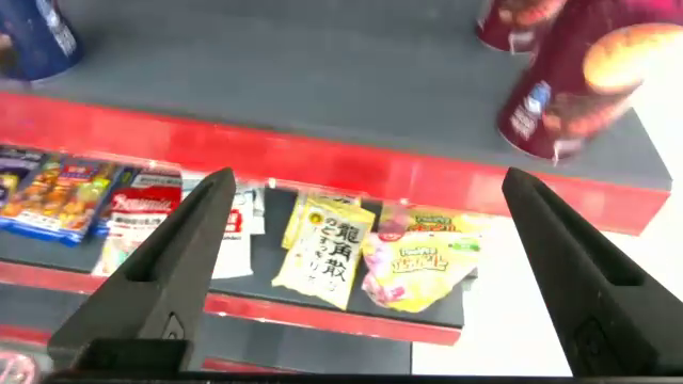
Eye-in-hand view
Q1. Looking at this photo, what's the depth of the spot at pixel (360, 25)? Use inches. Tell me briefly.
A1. Roughly 12.9 inches.

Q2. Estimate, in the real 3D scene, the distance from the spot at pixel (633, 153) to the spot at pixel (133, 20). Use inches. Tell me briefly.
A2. Just about 16.4 inches.

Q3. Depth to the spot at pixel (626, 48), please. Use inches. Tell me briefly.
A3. Close to 6.8 inches.

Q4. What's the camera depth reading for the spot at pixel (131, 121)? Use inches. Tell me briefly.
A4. Its depth is about 9.1 inches.

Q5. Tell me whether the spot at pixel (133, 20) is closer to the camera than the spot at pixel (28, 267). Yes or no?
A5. Yes.

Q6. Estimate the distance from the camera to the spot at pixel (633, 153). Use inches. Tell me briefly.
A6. It's about 9.8 inches away.

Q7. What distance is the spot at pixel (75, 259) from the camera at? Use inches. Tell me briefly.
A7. It's 23.5 inches away.

